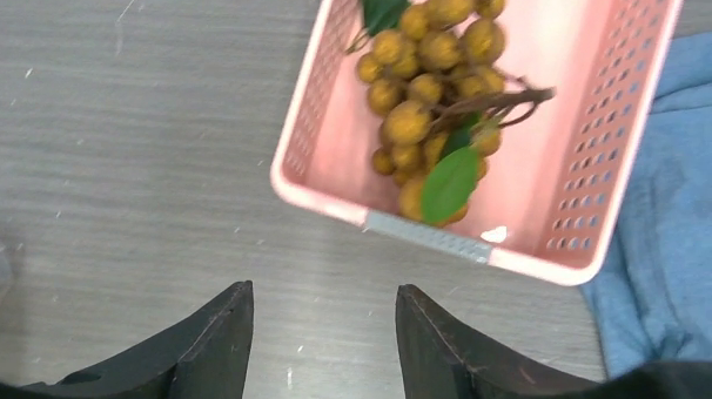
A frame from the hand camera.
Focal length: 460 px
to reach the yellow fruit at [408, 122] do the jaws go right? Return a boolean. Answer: True
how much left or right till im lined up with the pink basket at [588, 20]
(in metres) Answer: Right by 0.204 m.
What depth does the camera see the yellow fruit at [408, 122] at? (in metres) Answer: Approximately 0.271 m.
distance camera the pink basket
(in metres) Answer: Approximately 0.356 m.
